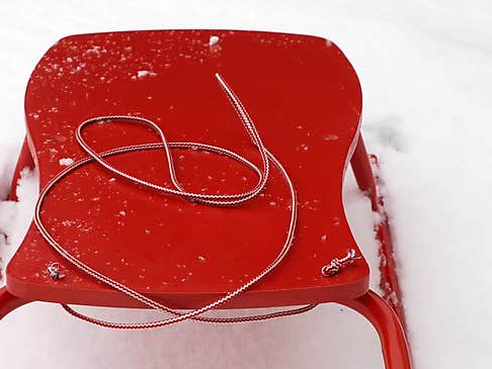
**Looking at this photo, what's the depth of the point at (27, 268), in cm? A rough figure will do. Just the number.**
117

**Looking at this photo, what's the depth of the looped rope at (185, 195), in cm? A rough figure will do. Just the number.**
124

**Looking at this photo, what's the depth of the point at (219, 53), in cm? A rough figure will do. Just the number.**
143

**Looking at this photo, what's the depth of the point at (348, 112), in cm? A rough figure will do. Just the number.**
135

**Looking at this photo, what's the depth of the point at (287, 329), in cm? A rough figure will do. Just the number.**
136

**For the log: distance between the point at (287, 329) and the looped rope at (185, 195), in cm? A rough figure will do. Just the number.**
20

